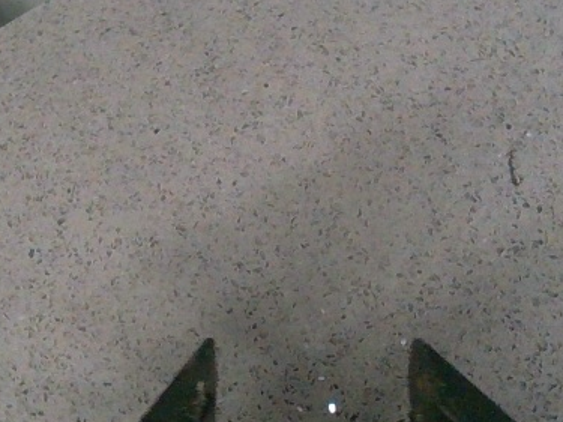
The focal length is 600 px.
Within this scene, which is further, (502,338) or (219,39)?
(219,39)

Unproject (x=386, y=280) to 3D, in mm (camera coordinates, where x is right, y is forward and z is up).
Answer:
(42, 244, -28)

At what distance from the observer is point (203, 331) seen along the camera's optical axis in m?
0.246

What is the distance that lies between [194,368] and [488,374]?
169 mm

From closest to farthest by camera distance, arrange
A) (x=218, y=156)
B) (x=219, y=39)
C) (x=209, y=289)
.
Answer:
(x=209, y=289) → (x=218, y=156) → (x=219, y=39)

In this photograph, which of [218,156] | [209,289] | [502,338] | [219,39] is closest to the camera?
[502,338]

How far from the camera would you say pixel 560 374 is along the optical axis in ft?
0.734

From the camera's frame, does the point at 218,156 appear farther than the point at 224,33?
No

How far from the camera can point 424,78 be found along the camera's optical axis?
276 millimetres

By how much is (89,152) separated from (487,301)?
19.1 centimetres

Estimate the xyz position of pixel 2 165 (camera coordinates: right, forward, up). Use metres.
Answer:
(-0.138, 0.289, 0.022)

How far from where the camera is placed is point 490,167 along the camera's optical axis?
0.841ft

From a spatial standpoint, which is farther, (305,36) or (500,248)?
(305,36)

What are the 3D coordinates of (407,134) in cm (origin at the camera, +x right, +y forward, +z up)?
(5.5, 26.7, 3.4)

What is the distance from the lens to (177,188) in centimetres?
27.2

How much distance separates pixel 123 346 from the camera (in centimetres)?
24.8

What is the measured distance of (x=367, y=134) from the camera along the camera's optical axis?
0.884ft

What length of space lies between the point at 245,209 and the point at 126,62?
4.15 inches

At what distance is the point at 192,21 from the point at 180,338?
6.37 inches

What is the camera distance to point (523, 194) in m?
0.250

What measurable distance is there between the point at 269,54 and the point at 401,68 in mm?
63

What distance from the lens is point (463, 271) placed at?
242mm

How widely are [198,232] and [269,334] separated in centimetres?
5.5
